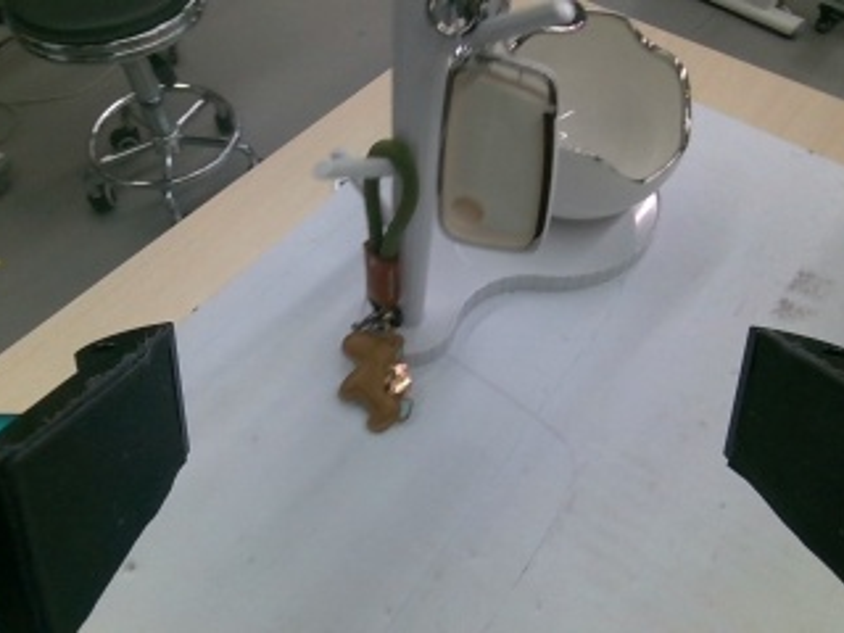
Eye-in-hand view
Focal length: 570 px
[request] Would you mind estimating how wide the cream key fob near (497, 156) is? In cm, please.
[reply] The real width of the cream key fob near (497, 156) is roughly 3.7cm.
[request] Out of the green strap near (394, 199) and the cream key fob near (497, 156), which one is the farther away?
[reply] In terms of distance to the camera, between the green strap near (394, 199) and the cream key fob near (497, 156) the larger belongs to the green strap.
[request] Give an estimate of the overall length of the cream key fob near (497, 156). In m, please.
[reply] Along its longest axis, the cream key fob near (497, 156) measures 0.063m.
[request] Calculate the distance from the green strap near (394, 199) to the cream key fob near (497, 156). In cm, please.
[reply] The green strap near (394, 199) and the cream key fob near (497, 156) are 6.1cm apart.
